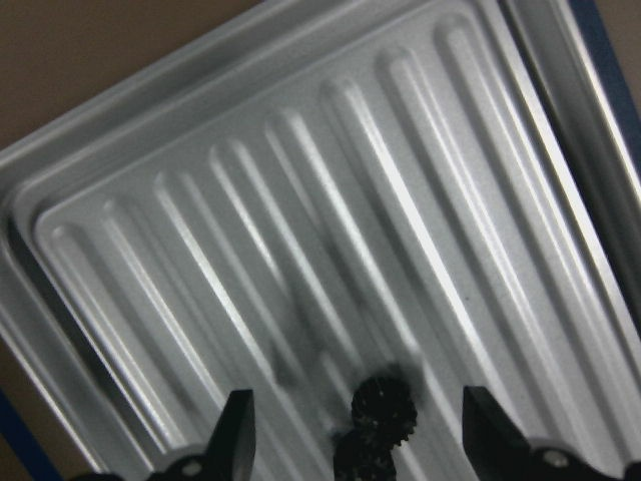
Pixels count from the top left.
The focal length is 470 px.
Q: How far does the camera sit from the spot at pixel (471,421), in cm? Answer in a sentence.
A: In this image, the depth of the spot at pixel (471,421) is roughly 14.2 cm.
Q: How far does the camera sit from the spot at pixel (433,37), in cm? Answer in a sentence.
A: In this image, the depth of the spot at pixel (433,37) is roughly 14.4 cm.
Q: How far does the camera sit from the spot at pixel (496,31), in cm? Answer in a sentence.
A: In this image, the depth of the spot at pixel (496,31) is roughly 14.4 cm.
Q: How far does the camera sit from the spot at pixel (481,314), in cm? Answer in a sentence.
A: In this image, the depth of the spot at pixel (481,314) is roughly 16.0 cm.
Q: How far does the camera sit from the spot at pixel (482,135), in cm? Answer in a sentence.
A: In this image, the depth of the spot at pixel (482,135) is roughly 14.9 cm.
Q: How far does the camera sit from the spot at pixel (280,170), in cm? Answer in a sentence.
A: In this image, the depth of the spot at pixel (280,170) is roughly 15.1 cm.
